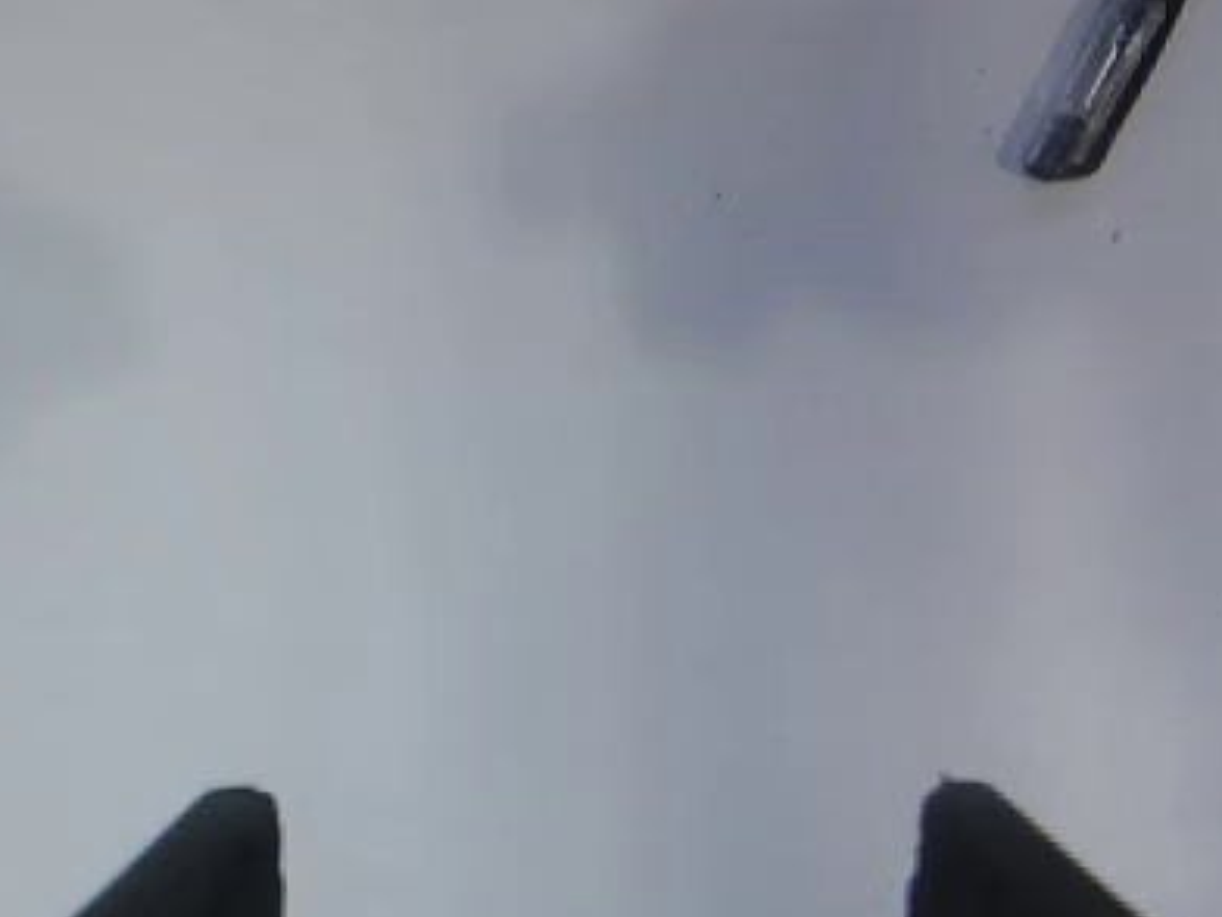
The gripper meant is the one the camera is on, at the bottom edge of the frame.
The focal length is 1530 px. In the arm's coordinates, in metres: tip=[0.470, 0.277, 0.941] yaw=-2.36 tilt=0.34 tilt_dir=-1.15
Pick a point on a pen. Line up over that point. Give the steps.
Pen: pixel (1083, 120)
Going straight down, the gripper lands at: (474, 618)
Gap right in the picture ≈ 0.111 m
Gap up in the picture ≈ 0.092 m
Picture right, in the arm's axes = (cos(yaw), sin(yaw)) = (cos(-2.36), sin(-2.36)) = (-0.710, -0.704)
Picture up, in the arm's axes = (-sin(yaw), cos(yaw)) = (0.704, -0.710)
Move = gap right × picture right + gap up × picture up = 0.111 × (-0.710, -0.704) + 0.092 × (0.704, -0.710) = (-0.014, -0.143) m
Goal = tip + move = (0.470, 0.277) + (-0.014, -0.143) = (0.456, 0.134) m
Distance to move = √((-0.014)² + (-0.143)²) = 0.144 m
Lined up before moving (within 0.02 m)? 0.144 ≥ 0.02, so no
